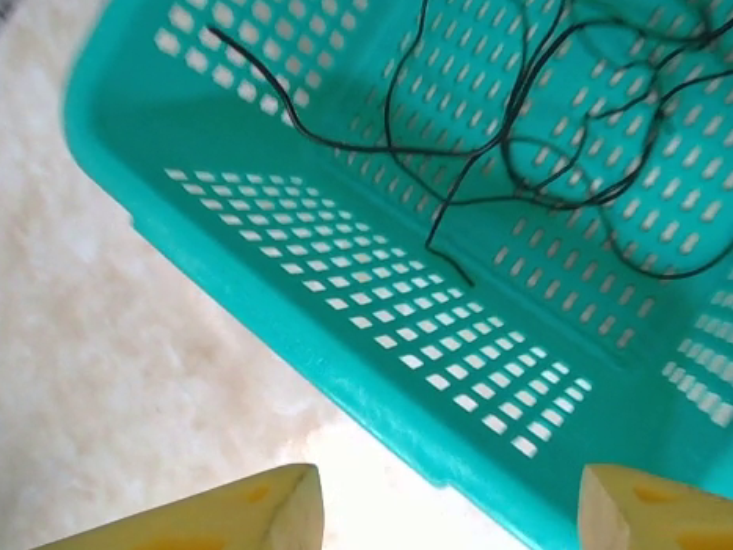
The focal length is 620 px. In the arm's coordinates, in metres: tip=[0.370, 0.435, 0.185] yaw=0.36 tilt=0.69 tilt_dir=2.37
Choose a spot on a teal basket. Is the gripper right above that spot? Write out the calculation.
Teal basket: pixel (532, 373)
Going straight down, the gripper lands at: (558, 430)
Offset right in the picture: about -0.013 m
Offset up in the picture: about 0.017 m
Picture right, in the arm's axes = (cos(yaw), sin(yaw)) = (cos(0.36), sin(0.36)) = (0.936, 0.352)
Picture up, in the arm's axes = (-sin(yaw), cos(yaw)) = (-0.352, 0.936)
Move = offset right * picture right + offset up * picture up = -0.013 * (0.936, 0.352) + 0.017 * (-0.352, 0.936) = (-0.018, 0.011) m
Goal = tip + move = (0.370, 0.435) + (-0.018, 0.011) = (0.352, 0.446) m
Length of the move = sqrt((-0.018)^2 + 0.011^2) = 0.021 m
Lined up (within 0.02 m)? 0.021 >= 0.02, so no
